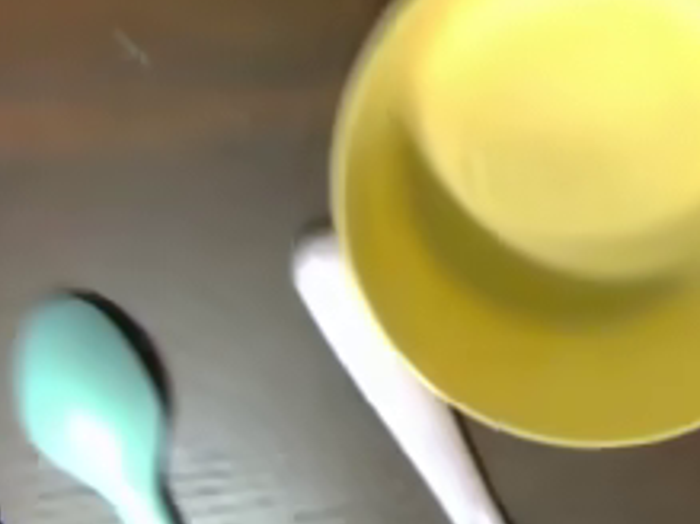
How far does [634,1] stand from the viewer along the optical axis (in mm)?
244

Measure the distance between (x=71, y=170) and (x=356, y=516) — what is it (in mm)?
117

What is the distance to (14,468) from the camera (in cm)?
28.6

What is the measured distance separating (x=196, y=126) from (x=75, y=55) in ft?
0.11

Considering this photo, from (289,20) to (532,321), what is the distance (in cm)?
9.5

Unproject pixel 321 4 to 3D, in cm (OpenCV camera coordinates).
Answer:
(-0.6, -6.2, 25.0)

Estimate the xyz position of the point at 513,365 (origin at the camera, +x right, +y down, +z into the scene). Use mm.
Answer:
(39, 24, 245)

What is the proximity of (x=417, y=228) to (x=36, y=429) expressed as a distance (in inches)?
4.31

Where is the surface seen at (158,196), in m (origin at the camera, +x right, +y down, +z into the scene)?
(-0.046, -0.017, 0.264)

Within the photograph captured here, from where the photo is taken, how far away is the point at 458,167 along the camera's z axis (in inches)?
10.17

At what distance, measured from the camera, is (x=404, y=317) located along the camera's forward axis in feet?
0.77

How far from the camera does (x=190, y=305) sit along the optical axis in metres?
0.27

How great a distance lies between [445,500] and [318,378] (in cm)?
4.8

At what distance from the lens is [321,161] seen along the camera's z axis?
0.26 meters

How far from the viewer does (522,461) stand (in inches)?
11.02

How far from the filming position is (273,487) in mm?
285

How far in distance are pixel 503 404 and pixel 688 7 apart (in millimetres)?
106

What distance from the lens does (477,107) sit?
0.25m
